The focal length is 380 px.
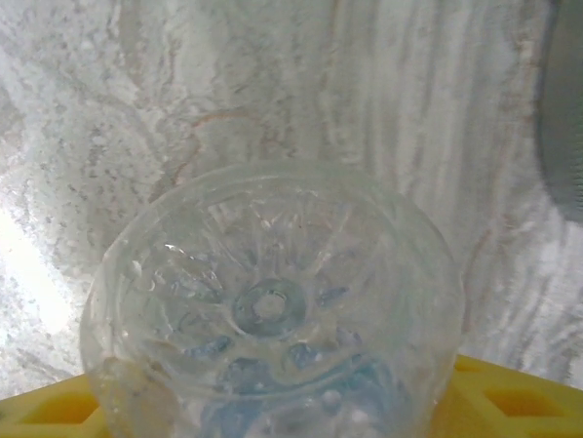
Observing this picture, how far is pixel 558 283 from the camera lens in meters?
0.225

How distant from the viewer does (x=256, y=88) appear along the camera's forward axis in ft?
0.364

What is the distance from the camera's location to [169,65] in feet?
0.324

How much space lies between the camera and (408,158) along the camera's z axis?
144 millimetres

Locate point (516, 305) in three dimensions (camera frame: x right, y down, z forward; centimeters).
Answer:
(12.8, 5.0, 21.5)

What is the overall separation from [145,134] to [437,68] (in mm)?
101

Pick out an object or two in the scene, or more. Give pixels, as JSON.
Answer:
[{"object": "clear bottle", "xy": [270, 317]}]

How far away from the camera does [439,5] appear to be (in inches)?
4.96

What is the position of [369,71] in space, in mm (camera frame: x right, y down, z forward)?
(26, -48, 124)

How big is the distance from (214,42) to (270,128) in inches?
1.12

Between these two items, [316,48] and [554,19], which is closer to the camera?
[316,48]

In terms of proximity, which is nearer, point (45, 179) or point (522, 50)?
point (45, 179)

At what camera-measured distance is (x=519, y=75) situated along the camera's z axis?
152 mm

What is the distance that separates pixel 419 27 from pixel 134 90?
9.3 centimetres

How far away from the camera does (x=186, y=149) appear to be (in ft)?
0.356

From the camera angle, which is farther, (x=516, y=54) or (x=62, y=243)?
(x=516, y=54)

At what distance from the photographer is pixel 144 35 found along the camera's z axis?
0.309 ft
